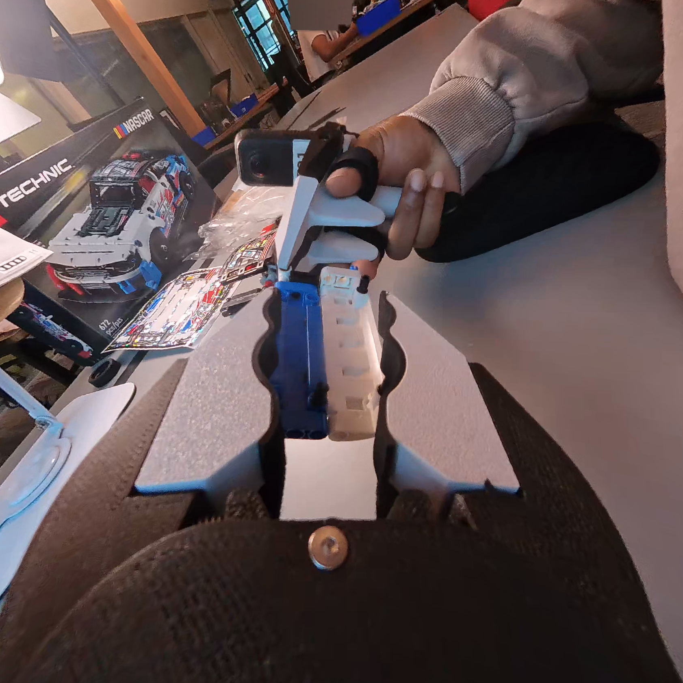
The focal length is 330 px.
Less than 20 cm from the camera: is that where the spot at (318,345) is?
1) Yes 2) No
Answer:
1
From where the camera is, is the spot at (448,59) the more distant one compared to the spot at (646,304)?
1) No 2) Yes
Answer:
2
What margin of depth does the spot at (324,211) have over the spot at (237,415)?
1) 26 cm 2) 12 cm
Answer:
2
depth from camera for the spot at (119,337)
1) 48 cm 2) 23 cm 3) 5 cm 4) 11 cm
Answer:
1
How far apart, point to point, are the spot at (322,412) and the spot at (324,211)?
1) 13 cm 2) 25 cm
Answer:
1
